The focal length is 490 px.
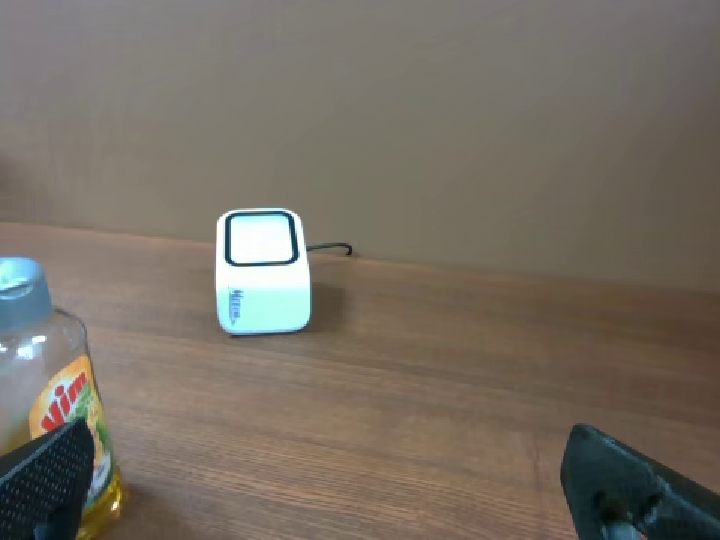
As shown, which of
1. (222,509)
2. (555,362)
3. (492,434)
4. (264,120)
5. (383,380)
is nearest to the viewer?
(222,509)

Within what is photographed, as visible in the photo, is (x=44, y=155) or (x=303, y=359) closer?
(x=303, y=359)

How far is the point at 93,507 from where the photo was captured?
26.7 cm

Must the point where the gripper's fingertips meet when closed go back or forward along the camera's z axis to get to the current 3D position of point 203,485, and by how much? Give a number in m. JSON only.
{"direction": "forward", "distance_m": 0.214}

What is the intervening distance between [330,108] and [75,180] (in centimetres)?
38.8

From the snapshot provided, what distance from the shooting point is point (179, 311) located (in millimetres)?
505

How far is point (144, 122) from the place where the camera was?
0.615 metres

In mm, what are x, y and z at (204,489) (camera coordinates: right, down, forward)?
(-100, 142, 307)

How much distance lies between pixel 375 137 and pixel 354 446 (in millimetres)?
370

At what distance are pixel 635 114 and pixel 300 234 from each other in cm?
37.9

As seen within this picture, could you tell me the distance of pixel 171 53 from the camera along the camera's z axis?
1.877ft

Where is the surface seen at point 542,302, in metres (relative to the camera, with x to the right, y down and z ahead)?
(0.205, 0.037, 0.564)

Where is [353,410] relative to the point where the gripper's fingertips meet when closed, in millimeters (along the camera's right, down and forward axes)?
(1, 76, 290)

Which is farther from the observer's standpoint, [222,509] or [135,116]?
[135,116]

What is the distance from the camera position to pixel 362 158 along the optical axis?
59.7cm

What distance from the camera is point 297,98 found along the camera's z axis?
1.891ft

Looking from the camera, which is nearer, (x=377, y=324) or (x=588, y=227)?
(x=377, y=324)

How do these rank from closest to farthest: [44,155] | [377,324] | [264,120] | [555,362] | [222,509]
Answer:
[222,509] → [555,362] → [377,324] → [264,120] → [44,155]

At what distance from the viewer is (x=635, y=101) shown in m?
0.529

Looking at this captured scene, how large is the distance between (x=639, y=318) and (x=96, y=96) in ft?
2.309

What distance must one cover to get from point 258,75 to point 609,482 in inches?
22.78

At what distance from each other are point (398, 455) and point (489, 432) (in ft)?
0.248

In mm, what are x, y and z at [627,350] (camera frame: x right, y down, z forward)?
(257, 77, 484)

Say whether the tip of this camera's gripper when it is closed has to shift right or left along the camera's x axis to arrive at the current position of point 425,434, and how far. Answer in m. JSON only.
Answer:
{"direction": "right", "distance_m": 0.054}

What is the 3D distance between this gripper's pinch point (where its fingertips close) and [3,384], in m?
0.202

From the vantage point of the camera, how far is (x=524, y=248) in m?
0.620

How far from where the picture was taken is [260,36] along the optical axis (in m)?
0.551
